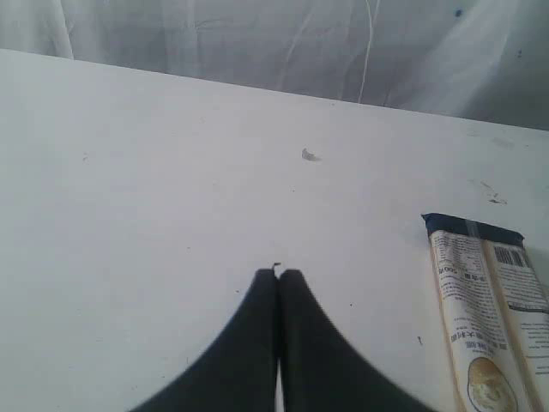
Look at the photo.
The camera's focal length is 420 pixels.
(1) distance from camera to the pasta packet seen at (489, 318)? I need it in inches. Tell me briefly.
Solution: Looks like 12.6 inches.
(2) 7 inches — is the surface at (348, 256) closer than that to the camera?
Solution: no
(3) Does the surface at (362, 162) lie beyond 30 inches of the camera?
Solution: no
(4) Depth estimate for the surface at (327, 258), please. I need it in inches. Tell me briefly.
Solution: Approximately 14.6 inches.
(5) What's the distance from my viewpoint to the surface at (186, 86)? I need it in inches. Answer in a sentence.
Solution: The depth is 27.2 inches.
